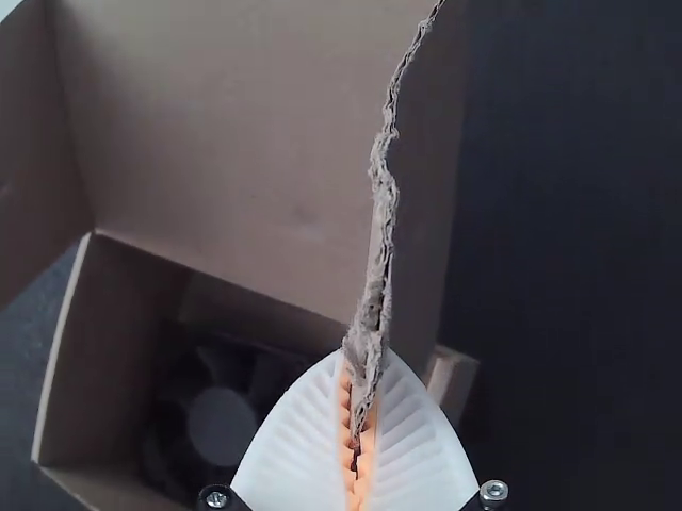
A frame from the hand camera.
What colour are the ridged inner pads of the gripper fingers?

Light orange

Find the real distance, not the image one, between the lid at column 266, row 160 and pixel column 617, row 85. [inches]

8.0

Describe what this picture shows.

A gripper with two white, ribbed fingers holds the torn edge of a flap on an open cardboard box with a dark object inside.

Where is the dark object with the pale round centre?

It is inside the open cardboard box.

